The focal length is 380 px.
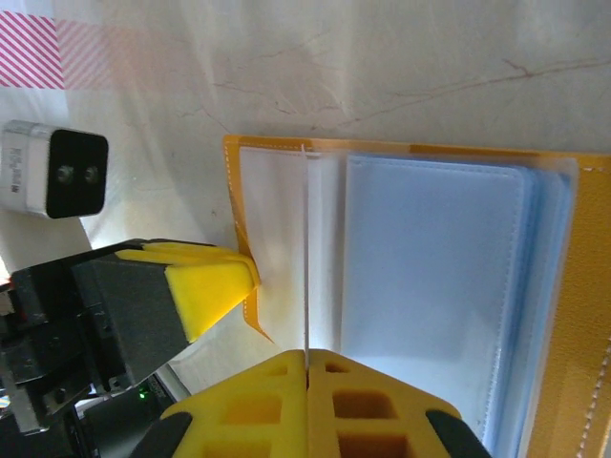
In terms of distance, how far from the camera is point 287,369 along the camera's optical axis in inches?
3.17

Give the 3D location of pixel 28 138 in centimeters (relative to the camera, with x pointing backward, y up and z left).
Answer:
(-16.3, 4.0, 12.0)

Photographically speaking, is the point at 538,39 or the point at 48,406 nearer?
the point at 538,39

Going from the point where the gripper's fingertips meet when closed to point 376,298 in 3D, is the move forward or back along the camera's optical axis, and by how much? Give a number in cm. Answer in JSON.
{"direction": "forward", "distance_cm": 2.9}

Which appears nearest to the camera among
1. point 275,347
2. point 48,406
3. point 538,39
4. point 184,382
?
point 538,39

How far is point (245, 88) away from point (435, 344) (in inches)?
5.39

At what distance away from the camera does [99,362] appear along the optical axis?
0.561 feet

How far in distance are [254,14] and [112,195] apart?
294 mm

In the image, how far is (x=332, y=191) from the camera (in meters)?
0.132

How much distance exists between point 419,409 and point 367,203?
69 millimetres

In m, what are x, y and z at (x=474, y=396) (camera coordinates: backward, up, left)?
(-0.105, -0.047, -0.049)

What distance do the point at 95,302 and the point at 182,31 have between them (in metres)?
0.154

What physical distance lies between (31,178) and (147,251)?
0.192 ft

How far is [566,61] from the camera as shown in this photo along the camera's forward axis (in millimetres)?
83

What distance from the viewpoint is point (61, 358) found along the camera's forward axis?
15.7cm

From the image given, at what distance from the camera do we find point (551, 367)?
0.096m

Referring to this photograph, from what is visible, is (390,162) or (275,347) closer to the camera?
(390,162)

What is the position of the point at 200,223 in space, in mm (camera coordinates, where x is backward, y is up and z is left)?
(-239, 4, 64)

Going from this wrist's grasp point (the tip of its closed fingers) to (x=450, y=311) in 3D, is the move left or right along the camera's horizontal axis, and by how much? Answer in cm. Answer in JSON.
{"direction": "right", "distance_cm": 4.0}

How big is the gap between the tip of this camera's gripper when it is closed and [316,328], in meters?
0.061

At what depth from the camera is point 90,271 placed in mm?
162

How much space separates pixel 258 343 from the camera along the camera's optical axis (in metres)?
0.213

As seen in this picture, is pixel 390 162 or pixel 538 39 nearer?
pixel 538 39

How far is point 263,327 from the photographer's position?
7.65 inches

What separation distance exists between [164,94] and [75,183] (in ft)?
0.307

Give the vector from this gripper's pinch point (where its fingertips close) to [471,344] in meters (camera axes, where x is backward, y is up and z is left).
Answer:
(-0.008, 0.004, -0.045)

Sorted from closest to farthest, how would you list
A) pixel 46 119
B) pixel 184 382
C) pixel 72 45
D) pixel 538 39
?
pixel 538 39, pixel 184 382, pixel 72 45, pixel 46 119
